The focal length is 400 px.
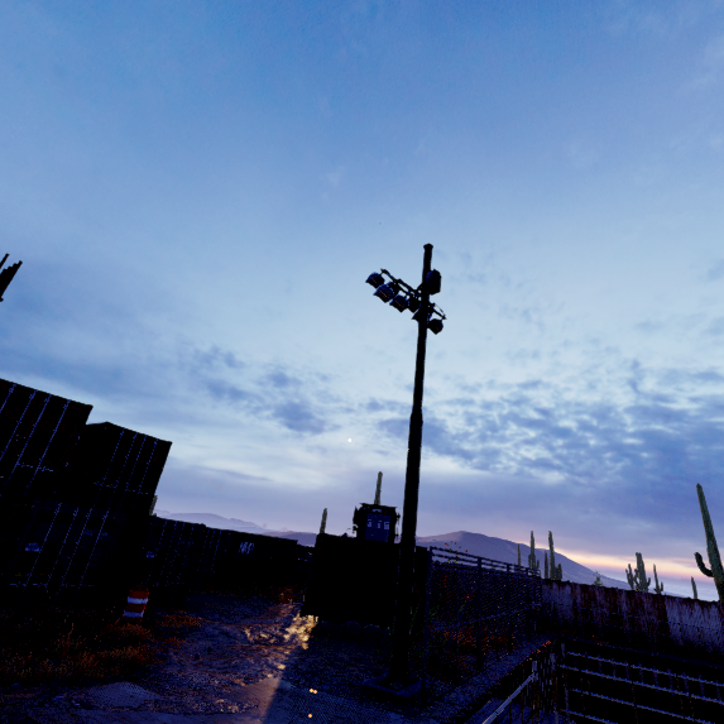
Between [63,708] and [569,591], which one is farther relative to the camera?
[569,591]

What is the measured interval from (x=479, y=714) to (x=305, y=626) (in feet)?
24.0

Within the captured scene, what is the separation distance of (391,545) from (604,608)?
590 inches

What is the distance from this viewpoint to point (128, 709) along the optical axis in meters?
5.70

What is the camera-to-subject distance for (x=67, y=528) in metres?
10.6

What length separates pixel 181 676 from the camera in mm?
7272

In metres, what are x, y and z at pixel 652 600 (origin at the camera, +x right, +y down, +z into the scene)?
(14.07, 11.51, 19.64)

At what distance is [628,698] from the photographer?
55.6 feet

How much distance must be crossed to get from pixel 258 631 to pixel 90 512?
18.8 ft

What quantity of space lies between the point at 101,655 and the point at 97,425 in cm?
801

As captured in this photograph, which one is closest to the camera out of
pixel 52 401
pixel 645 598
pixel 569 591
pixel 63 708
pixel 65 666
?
pixel 63 708

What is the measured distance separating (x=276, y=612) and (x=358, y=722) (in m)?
10.4

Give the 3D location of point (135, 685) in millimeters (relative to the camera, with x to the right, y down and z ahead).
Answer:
(-3614, 5158, 6585)

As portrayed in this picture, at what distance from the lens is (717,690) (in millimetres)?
15846

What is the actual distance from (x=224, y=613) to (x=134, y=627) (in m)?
5.43

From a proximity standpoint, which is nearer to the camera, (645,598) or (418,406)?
(418,406)

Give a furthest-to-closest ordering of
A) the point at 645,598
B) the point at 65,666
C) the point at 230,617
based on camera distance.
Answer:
1. the point at 645,598
2. the point at 230,617
3. the point at 65,666

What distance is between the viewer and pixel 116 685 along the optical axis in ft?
21.3

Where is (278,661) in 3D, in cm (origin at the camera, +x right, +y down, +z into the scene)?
(-180, 648, 890)

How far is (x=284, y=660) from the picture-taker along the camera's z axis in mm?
8990

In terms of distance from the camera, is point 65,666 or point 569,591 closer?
point 65,666

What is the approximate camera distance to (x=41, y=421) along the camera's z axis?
422 inches

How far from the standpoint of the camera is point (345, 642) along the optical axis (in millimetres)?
11787
